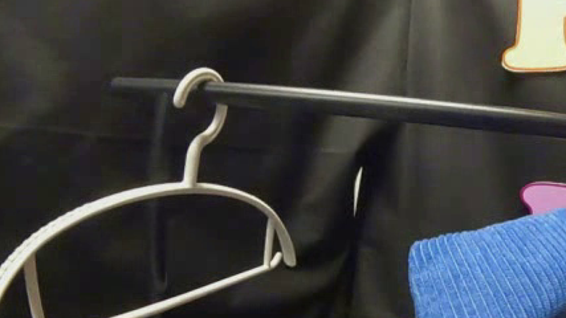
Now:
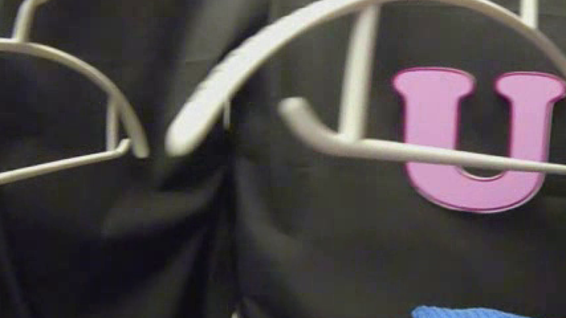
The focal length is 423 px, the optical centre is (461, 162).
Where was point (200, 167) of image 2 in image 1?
[328, 249]
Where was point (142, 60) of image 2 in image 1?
[284, 148]
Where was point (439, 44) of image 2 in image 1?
out of view
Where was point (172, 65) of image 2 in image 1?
[312, 152]
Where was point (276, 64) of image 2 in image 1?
[410, 158]
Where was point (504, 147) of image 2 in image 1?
out of view
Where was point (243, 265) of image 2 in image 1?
out of view
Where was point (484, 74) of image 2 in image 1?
out of view
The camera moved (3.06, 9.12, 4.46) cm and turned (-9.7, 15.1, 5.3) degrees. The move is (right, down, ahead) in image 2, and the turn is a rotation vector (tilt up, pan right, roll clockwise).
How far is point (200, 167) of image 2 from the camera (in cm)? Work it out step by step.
Match in image 1: (328, 249)
Lens distortion: too large to triangulate
Depth by eye ≈ 70.6 cm
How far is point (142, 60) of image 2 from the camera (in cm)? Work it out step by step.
Match in image 1: (284, 148)
Lens distortion: too large to triangulate
Depth by eye ≈ 53.5 cm
